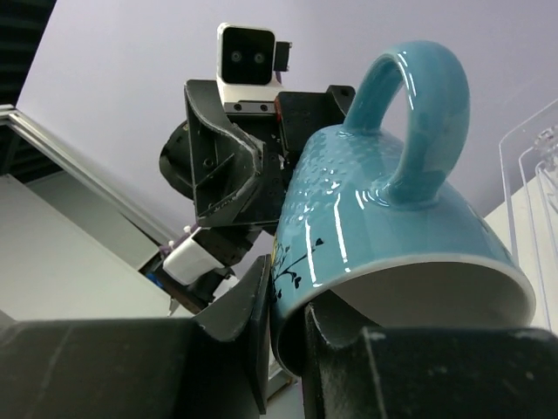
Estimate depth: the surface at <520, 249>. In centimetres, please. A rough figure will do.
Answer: 51
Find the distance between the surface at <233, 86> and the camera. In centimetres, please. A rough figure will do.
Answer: 26
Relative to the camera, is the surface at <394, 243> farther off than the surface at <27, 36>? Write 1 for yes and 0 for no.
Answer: 0
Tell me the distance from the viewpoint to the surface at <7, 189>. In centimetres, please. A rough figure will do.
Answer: 303
